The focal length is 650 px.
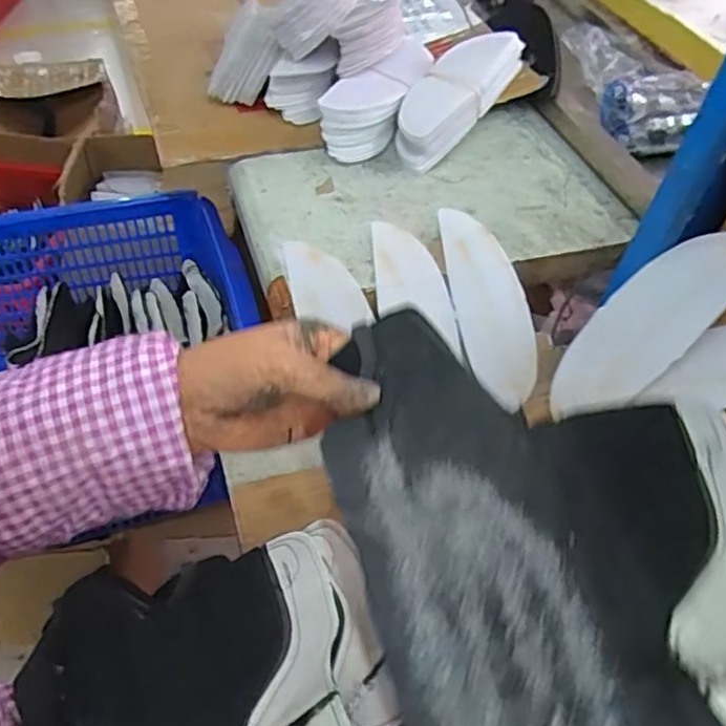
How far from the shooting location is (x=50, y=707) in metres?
0.403

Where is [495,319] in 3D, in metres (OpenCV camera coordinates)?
(0.126, -0.042, 0.632)

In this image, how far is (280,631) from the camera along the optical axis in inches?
15.89

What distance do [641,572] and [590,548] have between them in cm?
2.4

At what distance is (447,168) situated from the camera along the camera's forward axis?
0.756 m

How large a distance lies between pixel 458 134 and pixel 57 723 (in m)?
0.682

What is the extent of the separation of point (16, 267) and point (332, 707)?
81.4 centimetres

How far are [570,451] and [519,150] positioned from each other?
1.871ft

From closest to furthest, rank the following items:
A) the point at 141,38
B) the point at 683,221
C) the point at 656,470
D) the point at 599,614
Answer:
1. the point at 599,614
2. the point at 656,470
3. the point at 683,221
4. the point at 141,38

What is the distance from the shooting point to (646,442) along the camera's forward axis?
1.073 feet

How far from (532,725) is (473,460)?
113mm

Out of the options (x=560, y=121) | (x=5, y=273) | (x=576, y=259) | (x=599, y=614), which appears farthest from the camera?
(x=5, y=273)

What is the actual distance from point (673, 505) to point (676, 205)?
29.5cm

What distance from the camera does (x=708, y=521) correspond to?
0.309 meters

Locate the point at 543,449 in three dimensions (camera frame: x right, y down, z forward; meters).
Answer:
(0.087, 0.042, 0.321)

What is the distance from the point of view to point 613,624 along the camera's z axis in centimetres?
28.0

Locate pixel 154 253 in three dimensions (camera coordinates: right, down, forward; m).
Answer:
(-0.313, -0.165, 0.968)

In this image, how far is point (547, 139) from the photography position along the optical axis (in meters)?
0.819

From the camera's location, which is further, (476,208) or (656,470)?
(476,208)

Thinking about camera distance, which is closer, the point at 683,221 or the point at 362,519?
the point at 362,519

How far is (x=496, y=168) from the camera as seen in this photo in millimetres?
773

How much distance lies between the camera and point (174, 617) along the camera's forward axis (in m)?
0.434

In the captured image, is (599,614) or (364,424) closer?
(599,614)
